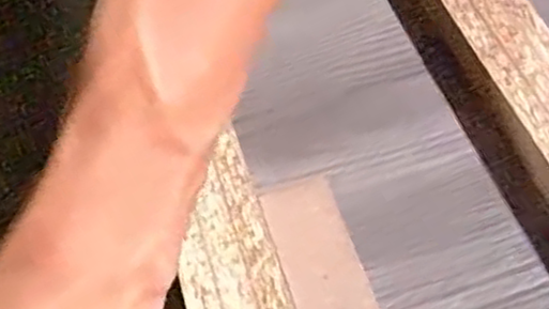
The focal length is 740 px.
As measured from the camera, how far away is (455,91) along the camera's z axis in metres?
0.341

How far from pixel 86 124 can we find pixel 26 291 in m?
0.053

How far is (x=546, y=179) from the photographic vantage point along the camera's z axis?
0.956 feet

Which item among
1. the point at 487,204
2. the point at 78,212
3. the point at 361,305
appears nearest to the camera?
the point at 78,212

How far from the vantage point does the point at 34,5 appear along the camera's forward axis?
0.409m

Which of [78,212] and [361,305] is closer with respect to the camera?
[78,212]

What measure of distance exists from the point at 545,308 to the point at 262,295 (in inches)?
4.15

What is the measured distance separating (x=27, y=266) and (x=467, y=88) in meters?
0.204

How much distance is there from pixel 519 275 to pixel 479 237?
2.2cm

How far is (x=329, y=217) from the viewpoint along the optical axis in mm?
294

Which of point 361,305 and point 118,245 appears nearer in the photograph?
point 118,245

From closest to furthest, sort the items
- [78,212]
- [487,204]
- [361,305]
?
[78,212] < [361,305] < [487,204]

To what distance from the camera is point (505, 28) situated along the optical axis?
0.331m

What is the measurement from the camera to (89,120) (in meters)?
0.233

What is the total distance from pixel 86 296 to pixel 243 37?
97 mm

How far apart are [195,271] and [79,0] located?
0.642ft

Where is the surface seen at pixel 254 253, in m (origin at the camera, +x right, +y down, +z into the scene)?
(-0.008, 0.037, 0.278)

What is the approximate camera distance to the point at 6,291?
0.224 meters

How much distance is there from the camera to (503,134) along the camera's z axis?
31.5cm

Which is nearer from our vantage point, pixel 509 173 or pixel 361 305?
pixel 361 305

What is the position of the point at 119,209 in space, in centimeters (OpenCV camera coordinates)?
(-4.8, 1.7, 23.2)

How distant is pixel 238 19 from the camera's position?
24.3 cm

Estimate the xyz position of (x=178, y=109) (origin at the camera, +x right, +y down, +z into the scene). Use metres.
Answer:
(-0.031, -0.015, 0.241)
